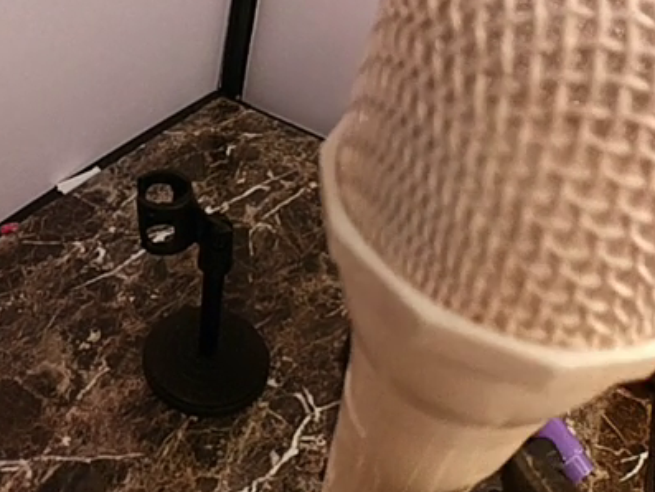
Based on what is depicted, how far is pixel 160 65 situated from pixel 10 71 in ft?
0.860

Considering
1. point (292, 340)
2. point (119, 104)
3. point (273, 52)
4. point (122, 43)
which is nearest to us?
point (292, 340)

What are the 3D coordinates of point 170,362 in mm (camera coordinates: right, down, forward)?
(-132, 100, 463)

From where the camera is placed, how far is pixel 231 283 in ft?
1.868

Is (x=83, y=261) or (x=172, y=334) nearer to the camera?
(x=172, y=334)

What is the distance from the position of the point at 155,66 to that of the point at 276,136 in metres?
0.195

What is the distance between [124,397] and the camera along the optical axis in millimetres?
446

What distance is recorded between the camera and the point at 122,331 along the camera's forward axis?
1.622 feet

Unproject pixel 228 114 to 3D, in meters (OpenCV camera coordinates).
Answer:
(-0.144, -0.191, 0.804)

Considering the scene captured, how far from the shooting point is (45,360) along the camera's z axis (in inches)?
17.60

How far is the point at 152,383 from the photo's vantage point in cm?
45.2

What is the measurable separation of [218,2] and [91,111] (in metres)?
0.275

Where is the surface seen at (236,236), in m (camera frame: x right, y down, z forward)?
(-0.100, -0.010, 0.619)

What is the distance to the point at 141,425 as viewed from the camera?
430mm

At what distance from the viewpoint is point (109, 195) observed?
62.0cm

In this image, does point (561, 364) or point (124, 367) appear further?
point (124, 367)

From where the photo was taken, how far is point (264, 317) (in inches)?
21.47

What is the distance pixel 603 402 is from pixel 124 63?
683 mm

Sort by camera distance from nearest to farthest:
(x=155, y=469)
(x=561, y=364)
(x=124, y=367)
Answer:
(x=561, y=364) → (x=155, y=469) → (x=124, y=367)

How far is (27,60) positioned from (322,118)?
486 mm

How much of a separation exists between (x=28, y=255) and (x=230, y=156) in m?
0.300

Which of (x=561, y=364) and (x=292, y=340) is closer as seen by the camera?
(x=561, y=364)

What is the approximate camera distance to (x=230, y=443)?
439mm
